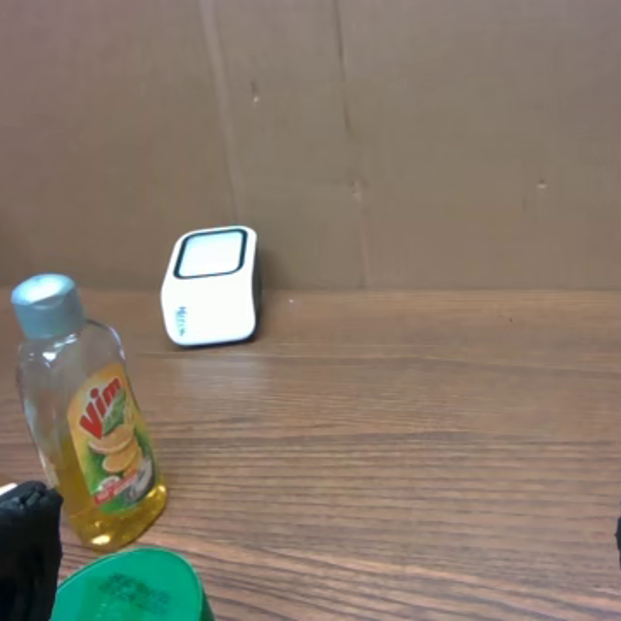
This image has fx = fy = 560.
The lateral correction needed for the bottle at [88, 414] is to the left.
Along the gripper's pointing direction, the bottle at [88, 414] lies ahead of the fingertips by 0.178 m.
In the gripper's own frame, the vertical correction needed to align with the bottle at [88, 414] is 0.107 m down.
